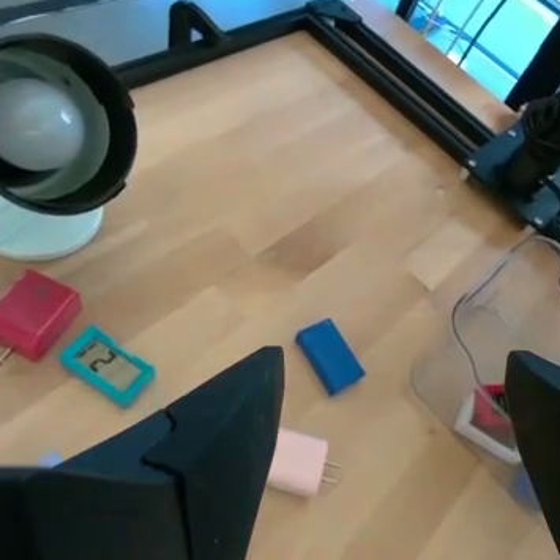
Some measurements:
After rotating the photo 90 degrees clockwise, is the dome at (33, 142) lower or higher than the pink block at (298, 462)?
Higher
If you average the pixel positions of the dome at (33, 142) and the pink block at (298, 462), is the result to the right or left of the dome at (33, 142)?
Right
